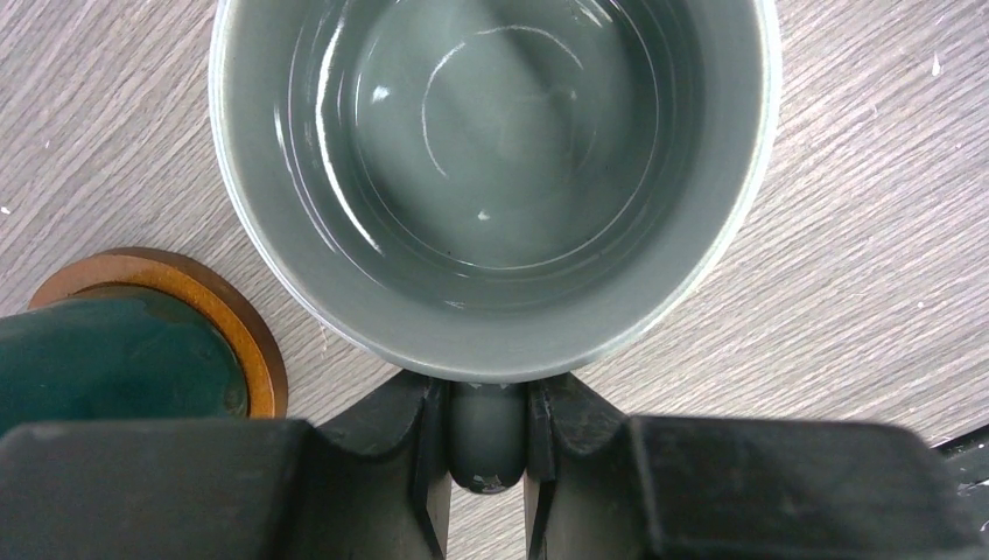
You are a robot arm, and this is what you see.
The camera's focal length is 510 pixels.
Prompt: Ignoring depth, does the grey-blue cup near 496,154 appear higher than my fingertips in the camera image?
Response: Yes.

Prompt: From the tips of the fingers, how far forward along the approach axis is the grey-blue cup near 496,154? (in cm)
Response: 3 centimeters.

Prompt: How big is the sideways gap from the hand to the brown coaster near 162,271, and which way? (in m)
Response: Left by 0.12 meters.

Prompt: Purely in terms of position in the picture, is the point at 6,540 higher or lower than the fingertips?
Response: Lower.

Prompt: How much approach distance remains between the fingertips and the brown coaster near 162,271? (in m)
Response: 0.04 meters.

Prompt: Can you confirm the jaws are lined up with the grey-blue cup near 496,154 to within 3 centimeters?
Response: No.

